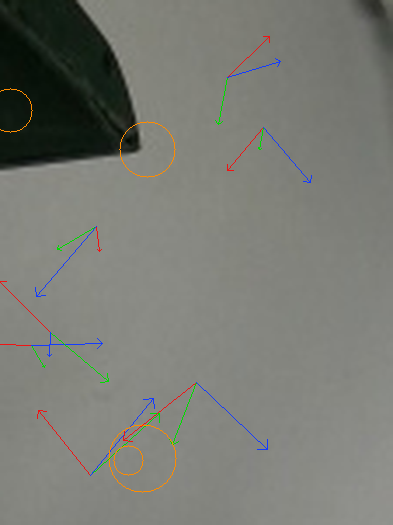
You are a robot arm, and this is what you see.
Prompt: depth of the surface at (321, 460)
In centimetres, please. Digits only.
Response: 21.2

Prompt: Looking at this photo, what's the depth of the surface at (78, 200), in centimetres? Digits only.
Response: 17.4

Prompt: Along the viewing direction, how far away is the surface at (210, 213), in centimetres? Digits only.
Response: 20.1

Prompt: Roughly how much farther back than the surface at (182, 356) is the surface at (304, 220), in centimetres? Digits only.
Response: 4.1

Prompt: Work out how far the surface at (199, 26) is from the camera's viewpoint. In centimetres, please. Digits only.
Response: 21.1

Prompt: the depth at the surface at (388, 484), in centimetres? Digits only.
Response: 23.0

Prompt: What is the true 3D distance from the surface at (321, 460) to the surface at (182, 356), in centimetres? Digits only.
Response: 5.8

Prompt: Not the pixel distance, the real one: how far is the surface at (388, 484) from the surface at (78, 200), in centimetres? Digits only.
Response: 13.2

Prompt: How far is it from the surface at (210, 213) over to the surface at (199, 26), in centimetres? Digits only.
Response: 4.8

